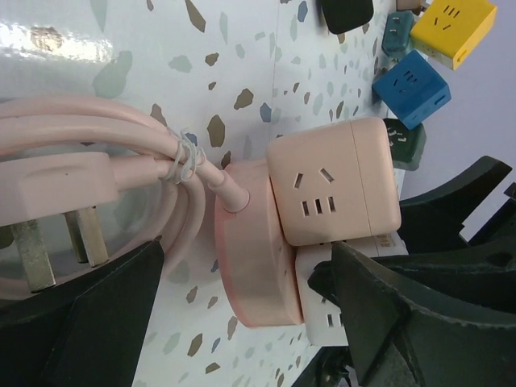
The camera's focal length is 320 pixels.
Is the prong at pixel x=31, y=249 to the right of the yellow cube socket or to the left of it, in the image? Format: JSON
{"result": "left"}

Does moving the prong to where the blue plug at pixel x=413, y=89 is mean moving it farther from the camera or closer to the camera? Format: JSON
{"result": "farther"}

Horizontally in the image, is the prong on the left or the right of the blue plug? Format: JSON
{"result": "left"}

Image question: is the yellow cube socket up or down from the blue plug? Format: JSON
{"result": "up"}

